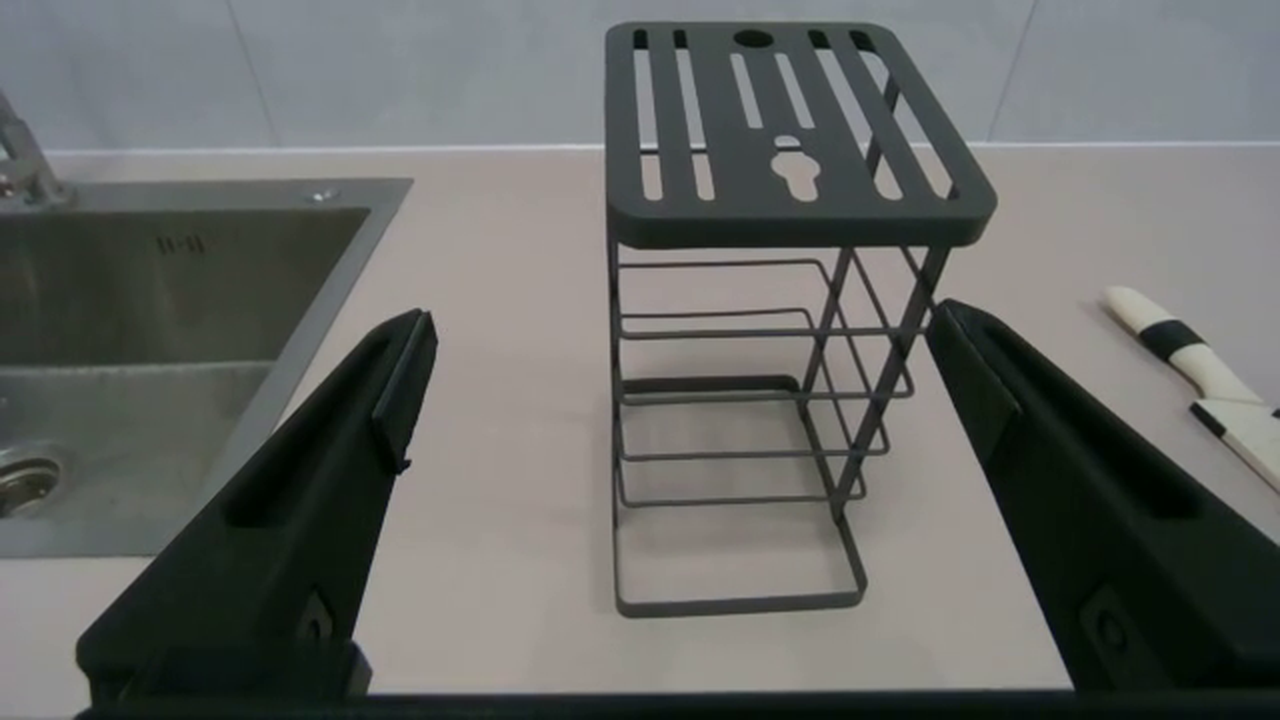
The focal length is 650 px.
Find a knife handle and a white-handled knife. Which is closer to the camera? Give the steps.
Knife handle: at (1163, 331), depth ≈ 42.0 cm
White-handled knife: at (1229, 409), depth ≈ 37.6 cm
Compare the depths: 37.6 < 42.0
Closer: white-handled knife
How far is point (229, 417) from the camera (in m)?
0.614
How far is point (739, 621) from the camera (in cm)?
29.4
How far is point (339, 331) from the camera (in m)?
0.448
